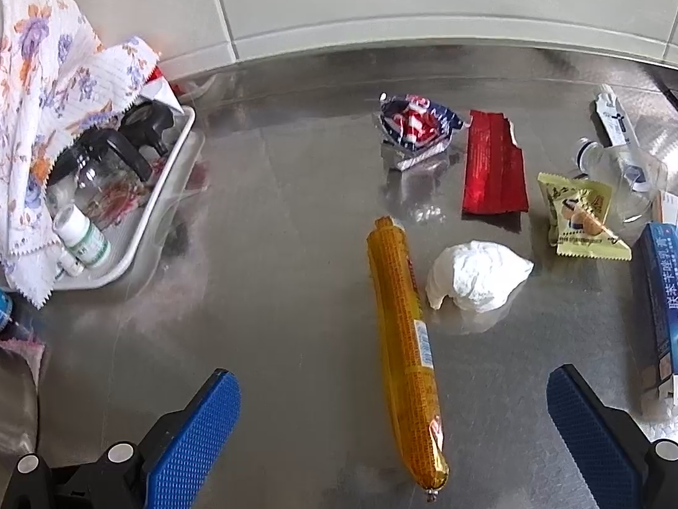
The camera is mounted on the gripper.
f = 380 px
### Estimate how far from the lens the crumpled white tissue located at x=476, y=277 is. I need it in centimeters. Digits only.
23.2

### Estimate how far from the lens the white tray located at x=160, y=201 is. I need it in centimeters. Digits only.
34.0

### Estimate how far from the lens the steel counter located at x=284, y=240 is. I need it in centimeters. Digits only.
30.4

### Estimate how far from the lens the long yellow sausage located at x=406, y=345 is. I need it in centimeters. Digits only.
22.4

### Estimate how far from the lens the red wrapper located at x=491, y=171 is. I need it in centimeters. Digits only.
32.1

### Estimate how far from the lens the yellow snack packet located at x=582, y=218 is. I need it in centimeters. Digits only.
24.8

